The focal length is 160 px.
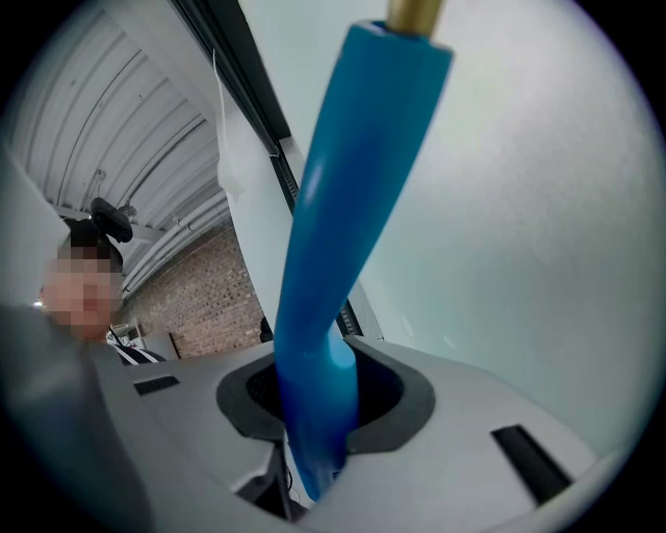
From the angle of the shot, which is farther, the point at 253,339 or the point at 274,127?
the point at 253,339

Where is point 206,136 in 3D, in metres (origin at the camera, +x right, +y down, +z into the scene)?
(-1.104, -1.103, 0.932)

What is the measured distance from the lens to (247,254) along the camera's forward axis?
54.5 centimetres

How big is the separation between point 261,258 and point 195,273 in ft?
6.551

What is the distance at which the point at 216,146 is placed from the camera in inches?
42.75

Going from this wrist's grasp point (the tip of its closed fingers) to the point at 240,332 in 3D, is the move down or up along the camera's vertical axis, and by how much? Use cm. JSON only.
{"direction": "down", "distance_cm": 80.1}

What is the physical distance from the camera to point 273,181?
0.545 meters

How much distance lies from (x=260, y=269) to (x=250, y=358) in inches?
20.53

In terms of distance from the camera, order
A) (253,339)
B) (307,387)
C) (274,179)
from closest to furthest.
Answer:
1. (307,387)
2. (274,179)
3. (253,339)

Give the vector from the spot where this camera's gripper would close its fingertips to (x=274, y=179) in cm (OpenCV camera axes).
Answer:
(-21.7, -37.2, 43.8)

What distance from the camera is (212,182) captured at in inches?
57.73

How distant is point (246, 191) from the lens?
55.5cm

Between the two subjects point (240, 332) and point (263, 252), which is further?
point (240, 332)

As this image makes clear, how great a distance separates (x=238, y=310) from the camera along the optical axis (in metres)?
1.683

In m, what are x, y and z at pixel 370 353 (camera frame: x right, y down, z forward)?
(0.021, 0.049, 0.077)

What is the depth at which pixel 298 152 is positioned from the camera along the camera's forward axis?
18.18 inches

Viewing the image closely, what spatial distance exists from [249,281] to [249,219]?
1.365 m

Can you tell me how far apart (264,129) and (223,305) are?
1993 millimetres

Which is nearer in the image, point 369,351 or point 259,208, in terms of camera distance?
point 369,351

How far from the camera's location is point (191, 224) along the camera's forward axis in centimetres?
142.3

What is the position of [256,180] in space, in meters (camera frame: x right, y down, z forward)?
(-0.304, -0.328, 0.553)

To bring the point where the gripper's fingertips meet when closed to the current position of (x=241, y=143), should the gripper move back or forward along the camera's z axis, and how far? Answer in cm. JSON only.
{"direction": "forward", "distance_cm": 46.4}

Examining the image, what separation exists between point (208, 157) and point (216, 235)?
0.940 metres

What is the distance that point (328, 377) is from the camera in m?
0.066

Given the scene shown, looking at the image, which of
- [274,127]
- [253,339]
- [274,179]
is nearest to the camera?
[274,127]

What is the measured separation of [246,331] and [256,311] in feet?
1.012

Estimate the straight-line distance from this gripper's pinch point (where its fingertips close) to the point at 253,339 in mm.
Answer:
2017
